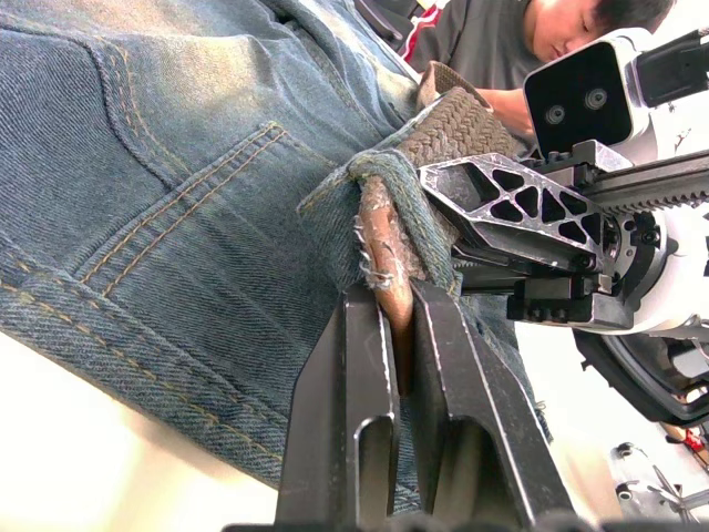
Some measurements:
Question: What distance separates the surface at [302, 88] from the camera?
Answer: Around 25.5 centimetres.

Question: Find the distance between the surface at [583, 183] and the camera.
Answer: Around 14.9 centimetres.

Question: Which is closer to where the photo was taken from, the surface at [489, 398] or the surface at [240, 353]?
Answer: The surface at [489, 398].

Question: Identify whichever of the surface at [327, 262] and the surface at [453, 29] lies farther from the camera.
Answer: The surface at [453, 29].

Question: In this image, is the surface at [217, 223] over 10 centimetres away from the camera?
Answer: Yes.

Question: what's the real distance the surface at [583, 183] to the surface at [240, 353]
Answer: Around 12.4 centimetres.

